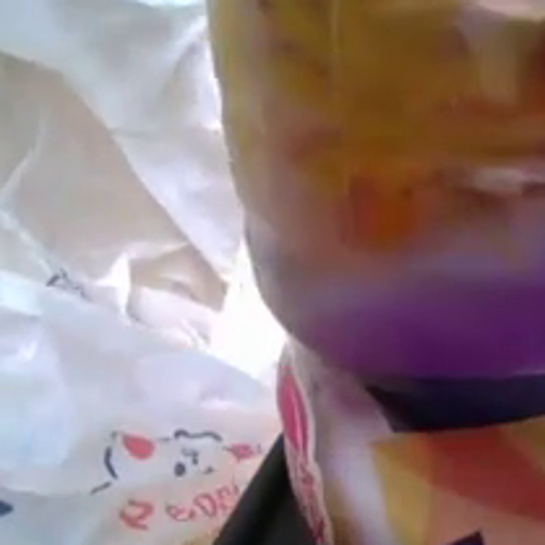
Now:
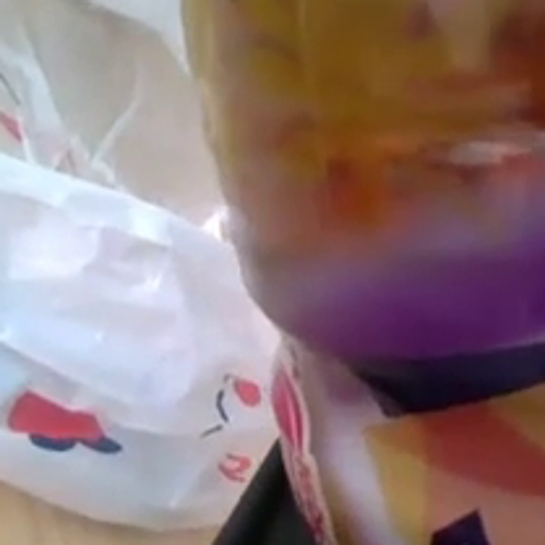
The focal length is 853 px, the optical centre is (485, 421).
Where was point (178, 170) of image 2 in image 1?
[88, 211]
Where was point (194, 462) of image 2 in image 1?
[87, 517]
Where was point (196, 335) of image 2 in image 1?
[76, 399]
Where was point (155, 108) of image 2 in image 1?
[60, 148]
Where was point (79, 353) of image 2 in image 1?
out of view
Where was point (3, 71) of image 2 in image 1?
out of view
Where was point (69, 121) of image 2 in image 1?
out of view
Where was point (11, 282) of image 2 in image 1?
out of view
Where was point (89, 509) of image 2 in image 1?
out of view
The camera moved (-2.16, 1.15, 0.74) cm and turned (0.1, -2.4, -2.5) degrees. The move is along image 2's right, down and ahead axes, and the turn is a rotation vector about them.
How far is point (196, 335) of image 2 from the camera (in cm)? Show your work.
Same point in image 1: (76, 399)
Lens distortion: small
Corrected for the turn = (76, 399) rotated by (-0.1, 2.4, 2.5) degrees = (120, 384)
Disparity in x = 120 - 196 = -76 px
Pixels from centre = 120 - 485 = -365 px
Depth = (focal length × move right - pixels from centre × move ahead) / disparity = (853 × (-2.16) - (-365) × 0.74) / (-76) = (-1842.48 - (-270.1)) / (-76) = -1572.38 / (-76) = 20.7 cm
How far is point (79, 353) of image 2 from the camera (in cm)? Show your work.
Same point in image 1: out of view, so can't triangulate
Depth by eye ≈ 18.5 cm
